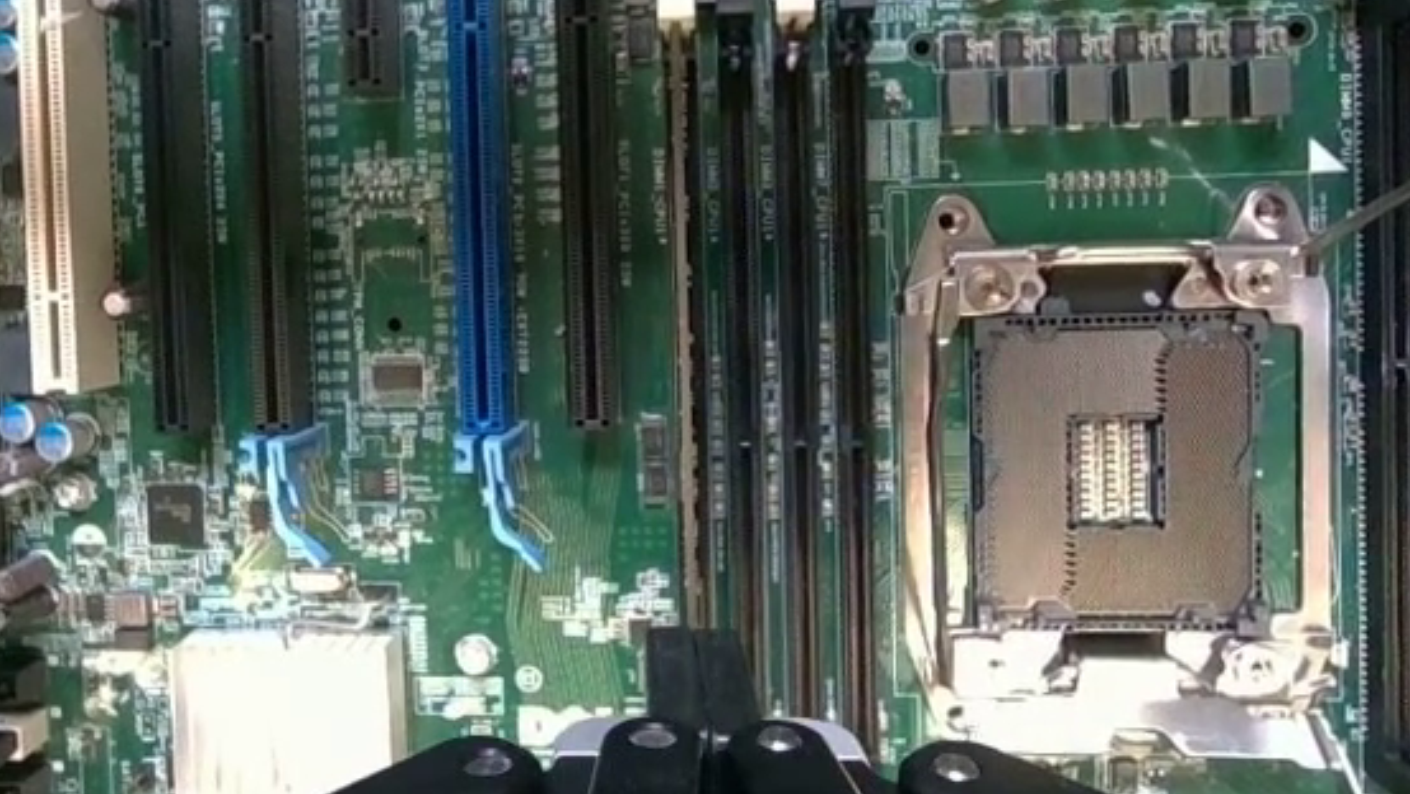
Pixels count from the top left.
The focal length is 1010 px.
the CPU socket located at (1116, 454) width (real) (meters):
0.078
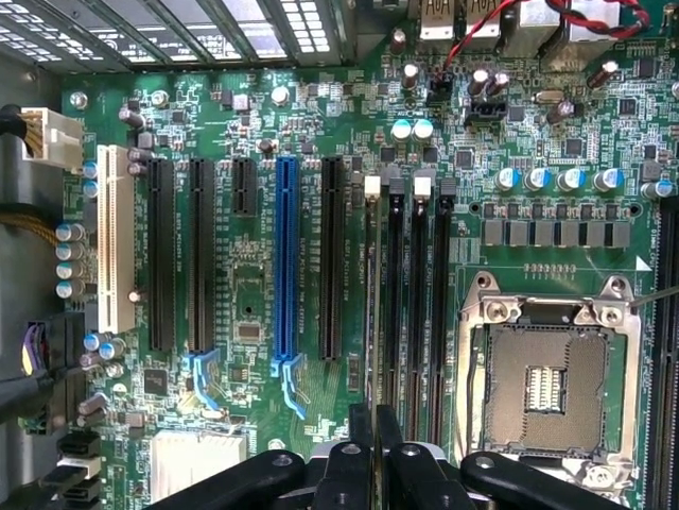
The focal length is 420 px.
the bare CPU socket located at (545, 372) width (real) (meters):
0.049
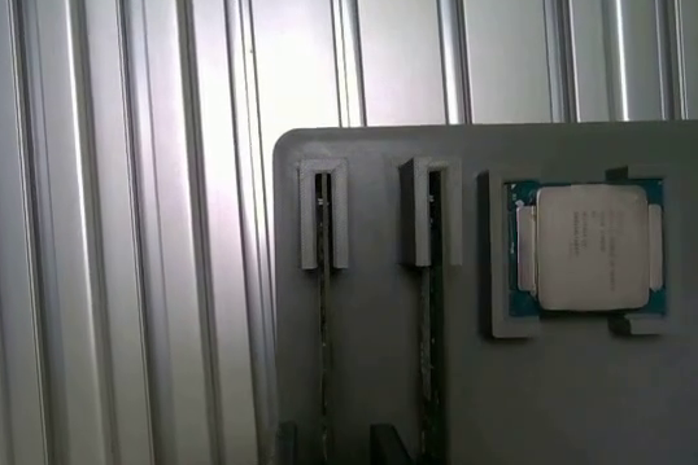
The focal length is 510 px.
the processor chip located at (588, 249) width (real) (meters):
0.039
